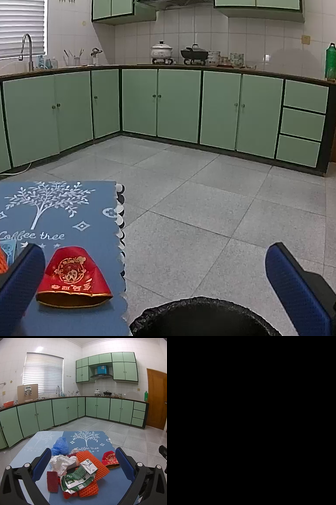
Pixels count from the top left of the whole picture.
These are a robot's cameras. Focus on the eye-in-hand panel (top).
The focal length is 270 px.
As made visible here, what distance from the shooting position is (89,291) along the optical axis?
0.290m

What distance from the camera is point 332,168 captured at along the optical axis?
2.142 m

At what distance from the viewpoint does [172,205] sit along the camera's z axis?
1531 mm

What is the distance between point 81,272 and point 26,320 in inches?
4.01

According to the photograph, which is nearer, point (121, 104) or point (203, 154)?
point (203, 154)

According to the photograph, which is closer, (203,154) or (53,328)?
(53,328)

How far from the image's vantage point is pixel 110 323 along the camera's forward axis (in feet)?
0.905

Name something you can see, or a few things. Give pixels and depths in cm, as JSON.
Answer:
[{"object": "red pouch", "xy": [73, 277], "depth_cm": 31.2}]

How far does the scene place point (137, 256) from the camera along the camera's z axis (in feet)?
3.666

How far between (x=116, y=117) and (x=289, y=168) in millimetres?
1796

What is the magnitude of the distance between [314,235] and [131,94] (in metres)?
2.154

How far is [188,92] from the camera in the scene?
2345 millimetres

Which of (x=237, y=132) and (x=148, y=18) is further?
(x=148, y=18)

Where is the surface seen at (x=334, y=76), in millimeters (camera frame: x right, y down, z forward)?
(1412, -772, 1829)

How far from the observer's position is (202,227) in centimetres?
132.6

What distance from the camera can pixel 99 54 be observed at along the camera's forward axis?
2.956 metres

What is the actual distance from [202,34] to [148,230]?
2.204 m

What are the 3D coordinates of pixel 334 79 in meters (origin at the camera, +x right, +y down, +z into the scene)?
(1.413, -0.744, 1.839)
